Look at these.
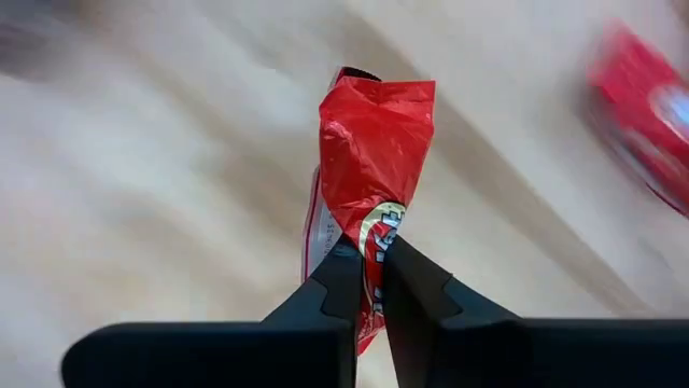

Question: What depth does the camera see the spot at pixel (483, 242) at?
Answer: 6.5 in

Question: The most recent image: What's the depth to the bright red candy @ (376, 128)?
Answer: 3.6 in

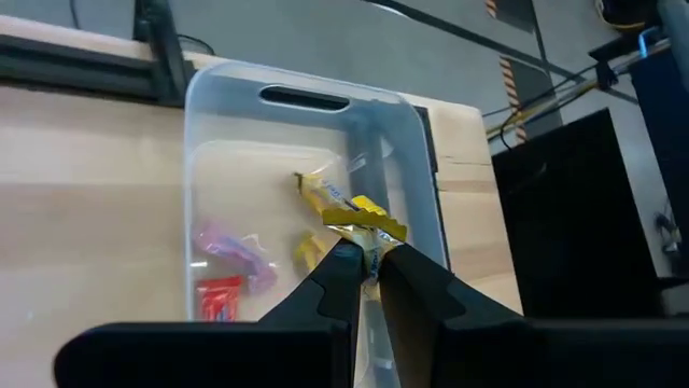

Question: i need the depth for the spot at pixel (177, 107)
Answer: 8.9 in

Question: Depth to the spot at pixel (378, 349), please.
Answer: 9.9 in

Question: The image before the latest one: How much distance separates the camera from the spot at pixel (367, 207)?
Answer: 3.6 in

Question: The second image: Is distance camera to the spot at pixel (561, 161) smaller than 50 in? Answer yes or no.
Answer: yes

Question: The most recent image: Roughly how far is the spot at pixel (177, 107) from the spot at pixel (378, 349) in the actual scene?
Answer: 8.5 in

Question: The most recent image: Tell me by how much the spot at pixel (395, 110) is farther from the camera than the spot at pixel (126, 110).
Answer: 1.9 in

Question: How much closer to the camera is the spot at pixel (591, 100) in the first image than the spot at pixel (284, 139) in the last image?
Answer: 4.7 in

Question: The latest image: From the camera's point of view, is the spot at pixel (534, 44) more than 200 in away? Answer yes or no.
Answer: no

